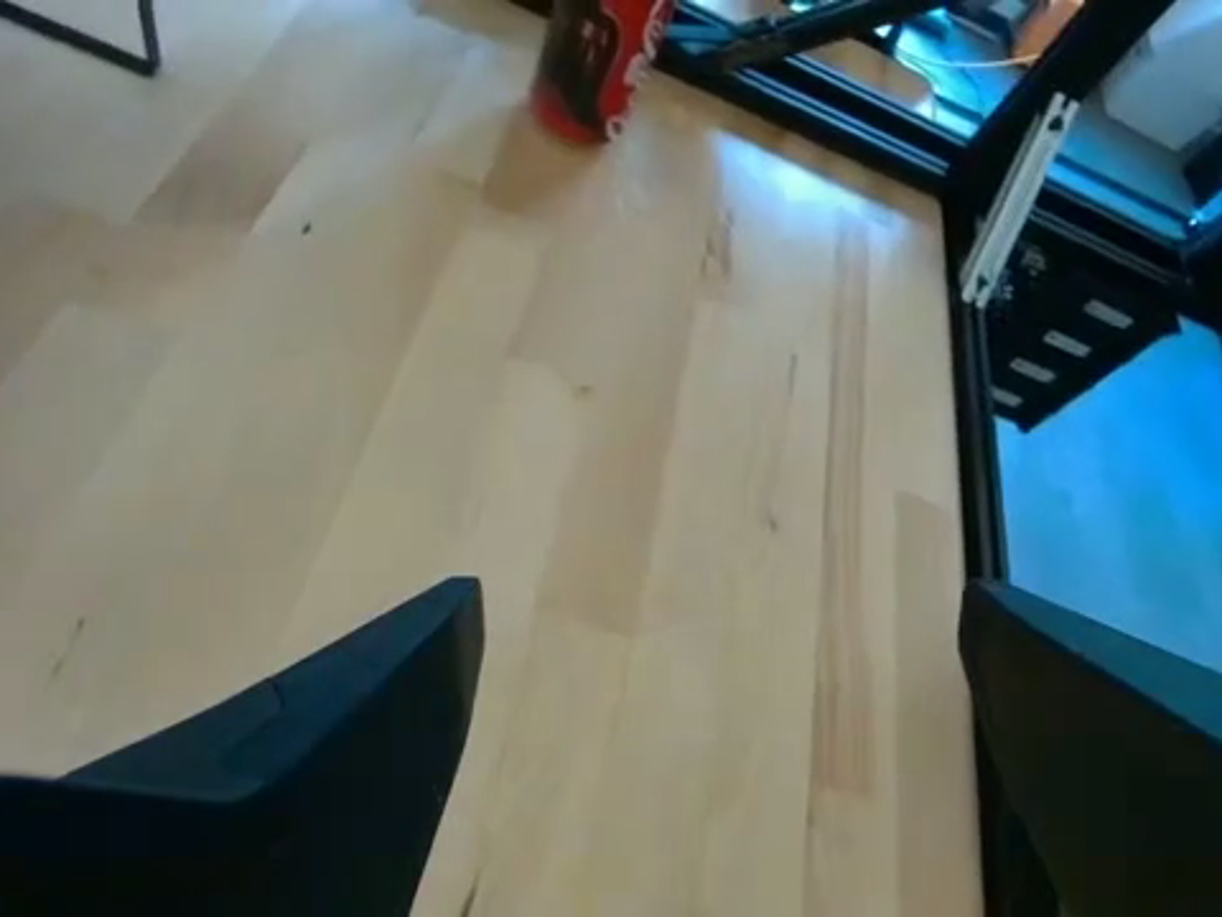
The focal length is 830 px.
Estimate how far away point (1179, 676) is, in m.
0.074
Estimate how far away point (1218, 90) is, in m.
2.967
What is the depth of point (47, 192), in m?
0.378
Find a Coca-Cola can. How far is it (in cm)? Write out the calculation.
Position in the image: (571, 103)
Edge pixels: (544, 50), (642, 76)
Apparent size = √((642 - 544)² + (76 - 50)²) = 101 px
True size ≈ 6.2 cm
Distance from the camera = focal length × true size / apparent size = 830 × 6.2 / 101 = 51.0 cm
